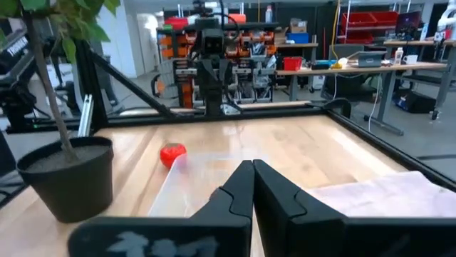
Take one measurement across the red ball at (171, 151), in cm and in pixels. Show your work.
True span ≈ 4.9 cm
Edges: (162, 162), (179, 144)
Span in the image = √((179 − 162)² + (162 − 144)²) = 25 px
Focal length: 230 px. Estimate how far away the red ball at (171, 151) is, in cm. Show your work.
Distance = focal length × true span ÷ span in the image = 230 × 4.9 ÷ 25 = 45.1 cm
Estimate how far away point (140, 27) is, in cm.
473.1
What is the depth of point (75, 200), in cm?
32.1
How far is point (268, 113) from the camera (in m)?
0.752
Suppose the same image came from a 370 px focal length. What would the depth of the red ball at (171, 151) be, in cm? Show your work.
Distance = focal length × true span ÷ span in the image = 370 × 4.9 ÷ 25 = 72.5 cm
